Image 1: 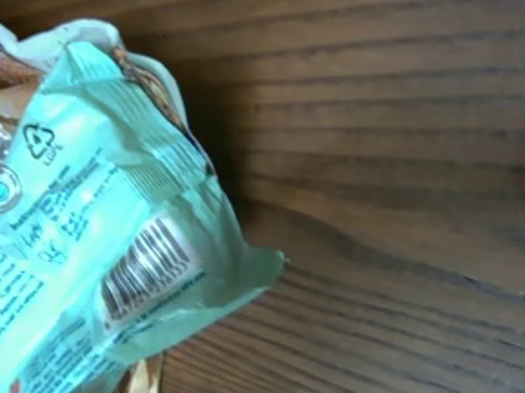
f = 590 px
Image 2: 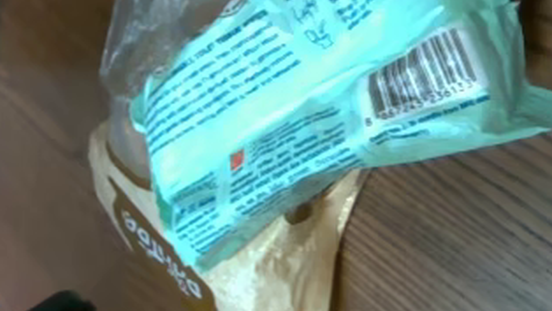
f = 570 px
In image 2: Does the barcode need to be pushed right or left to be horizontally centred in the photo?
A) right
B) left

B

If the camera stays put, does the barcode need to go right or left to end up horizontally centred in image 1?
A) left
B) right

B

